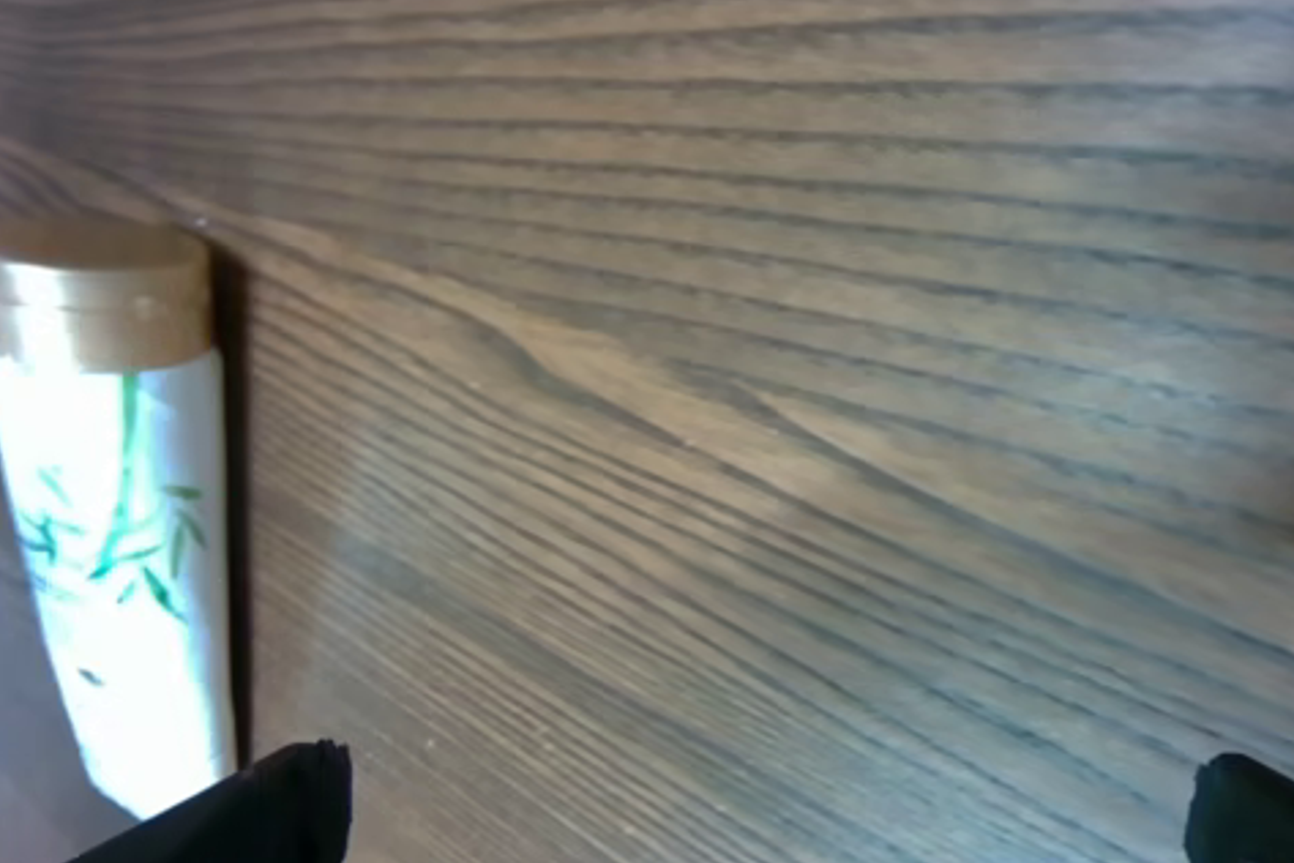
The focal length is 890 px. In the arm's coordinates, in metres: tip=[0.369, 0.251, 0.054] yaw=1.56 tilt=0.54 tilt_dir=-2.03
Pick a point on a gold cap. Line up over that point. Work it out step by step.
Gold cap: at (88, 285)
Going straight down, the gripper lands at: (949, 614)
Error right in the image ≈ -0.194 m
Error up in the image ≈ 0.054 m
Image right, in the arm's axes = (cos(yaw), sin(yaw)) = (cos(1.56), sin(1.56)) = (0.011, 1.000)
Image up, in the arm's axes = (-sin(yaw), cos(yaw)) = (-1.000, 0.011)
Move = error right × image right + error up × image up = -0.194 × (0.011, 1.000) + 0.054 × (-1.000, 0.011) = (-0.056, -0.193) m
Target = tip + move = (0.369, 0.251) + (-0.056, -0.193) = (0.313, 0.058) m
Length of the move = √((-0.056)² + (-0.193)²) = 0.201 m
Lined up to begin with (within 0.02 m)? 0.201 ≥ 0.02, so no
